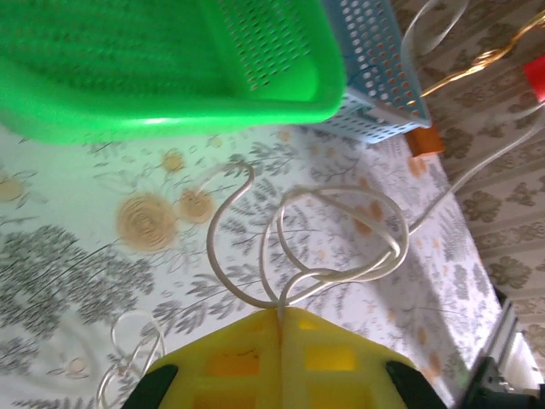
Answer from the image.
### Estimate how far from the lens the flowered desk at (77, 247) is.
roughly 0.194 metres

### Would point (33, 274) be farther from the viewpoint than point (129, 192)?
no

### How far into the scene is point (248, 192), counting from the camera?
roughly 0.295 metres

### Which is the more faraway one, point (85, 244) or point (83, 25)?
point (83, 25)

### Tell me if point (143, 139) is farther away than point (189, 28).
no

